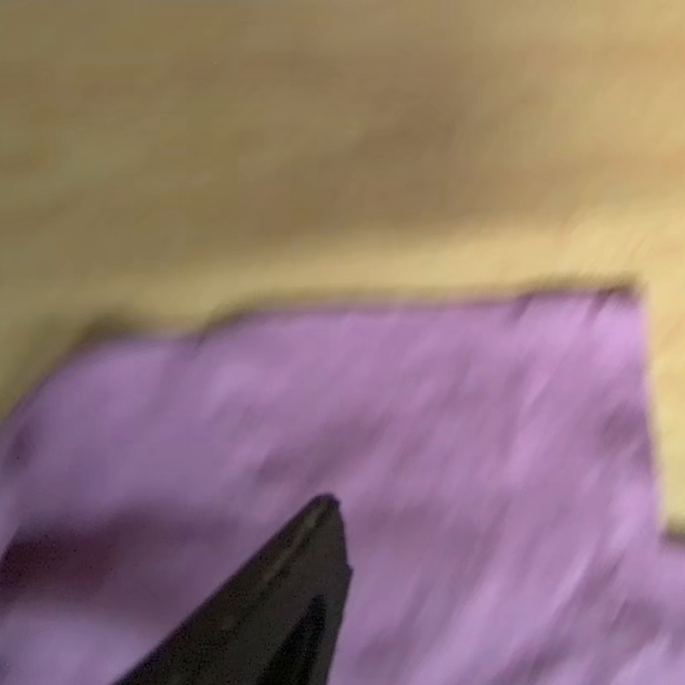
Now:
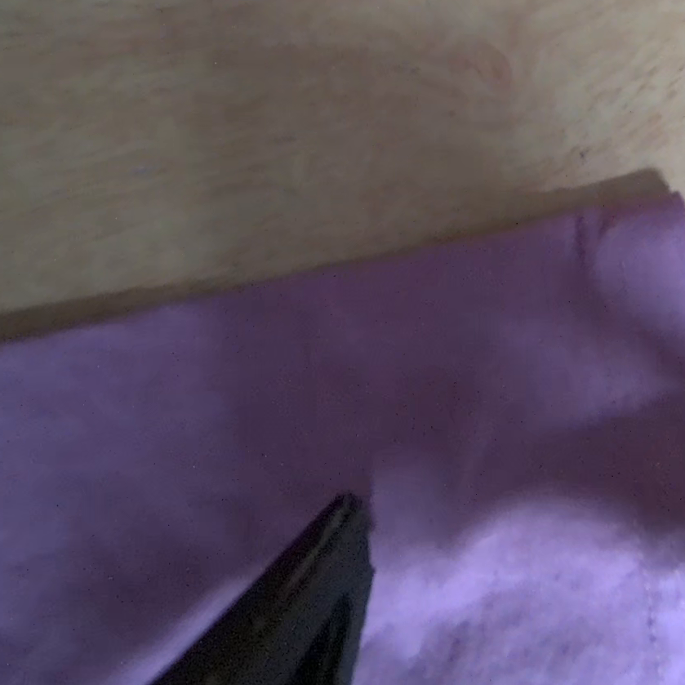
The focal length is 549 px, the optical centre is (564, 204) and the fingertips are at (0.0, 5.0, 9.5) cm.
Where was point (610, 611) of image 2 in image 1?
[585, 499]
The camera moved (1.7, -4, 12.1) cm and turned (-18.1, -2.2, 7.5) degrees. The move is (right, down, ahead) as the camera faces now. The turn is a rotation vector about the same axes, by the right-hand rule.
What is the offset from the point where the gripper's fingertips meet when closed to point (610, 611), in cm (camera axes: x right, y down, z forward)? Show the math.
Match in image 1: (585, 499)
Lens distortion: small
Corrected for the turn = (585, 499) rotated by (18.1, 2.2, -7.5) degrees = (627, 297)
Shift in y = 297 - 611 = -314 px
Pixels from centre = 297 - 204 = 93 px
Depth = (focal length * move down - pixels from centre * move ahead) / shift = (549 * (-4) - 93 * 12.1) / (-314) = (-2196 - 1125.3) / (-314) = -3321.3 / (-314) = 10.6 cm
Right of the camera ≈ 0.9 cm
Down from the camera ≈ 7.4 cm
Offset = (right, down, depth) - fingertips = (0.9, 7.4, 10.6) - (0.0, 5.0, 9.5) = (0.9, 2.4, 1.1) cm
Between the fingers? no
